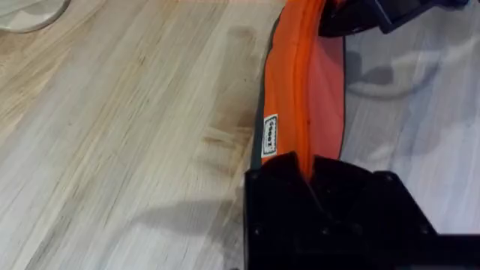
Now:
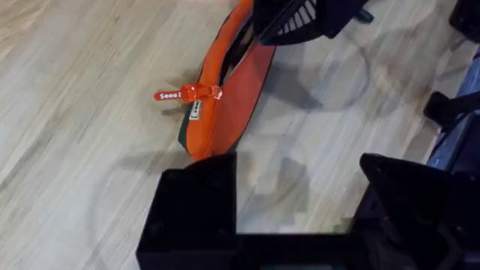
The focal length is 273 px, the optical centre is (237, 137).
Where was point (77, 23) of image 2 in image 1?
[97, 74]
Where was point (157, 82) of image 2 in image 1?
[199, 129]
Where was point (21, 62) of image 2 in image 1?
[33, 131]
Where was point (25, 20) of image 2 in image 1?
[38, 81]
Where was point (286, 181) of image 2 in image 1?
hidden
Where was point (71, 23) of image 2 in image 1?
[90, 75]
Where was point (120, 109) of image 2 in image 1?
[156, 171]
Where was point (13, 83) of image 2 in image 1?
[23, 158]
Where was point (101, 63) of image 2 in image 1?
[128, 116]
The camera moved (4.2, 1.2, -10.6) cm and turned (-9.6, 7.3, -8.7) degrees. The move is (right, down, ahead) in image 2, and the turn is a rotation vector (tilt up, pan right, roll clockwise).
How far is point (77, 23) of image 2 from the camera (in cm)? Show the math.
In image 1: (97, 74)
Lens distortion: small
Corrected for the turn = (97, 74) rotated by (9.6, -7.3, 8.7) degrees = (55, -11)
Parallax in y = -11 − 23 = -34 px
Pixels from centre = -11 − 137 = -148 px
Depth = (focal length × move down − pixels from centre × move ahead) / parallax = (273 × 1.2 − (-148) × (-10.6)) / (-34) = (327.6 − 1568.8) / (-34) = -1241.2 / (-34) = 36.5 cm
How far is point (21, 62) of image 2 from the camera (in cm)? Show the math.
In image 1: (33, 131)
Lens distortion: small
Corrected for the turn = (33, 131) rotated by (9.6, -7.3, 8.7) degrees = (-27, 43)
Parallax in x = -27 − 21 = -48 px
Pixels from centre = -27 − 237 = -264 px
Depth = (focal length × move right − pixels from centre × move ahead) / parallax = (273 × 4.2 − (-264) × (-10.6)) / (-48) = (1146.6 − 2798.4) / (-48) = -1651.8 / (-48) = 34.4 cm
